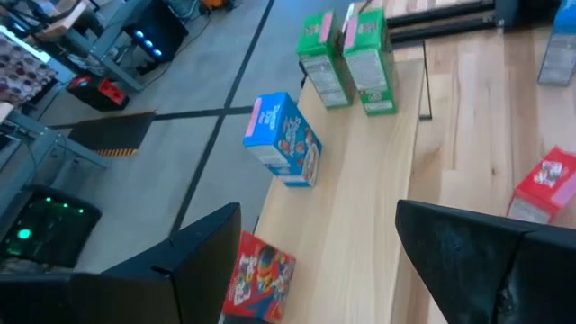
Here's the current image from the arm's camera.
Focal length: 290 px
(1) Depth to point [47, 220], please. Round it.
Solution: 207cm
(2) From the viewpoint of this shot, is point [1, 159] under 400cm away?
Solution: yes
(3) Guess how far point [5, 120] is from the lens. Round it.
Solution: 205cm
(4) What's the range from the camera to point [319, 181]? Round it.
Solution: 41cm
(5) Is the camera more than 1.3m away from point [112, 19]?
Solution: yes
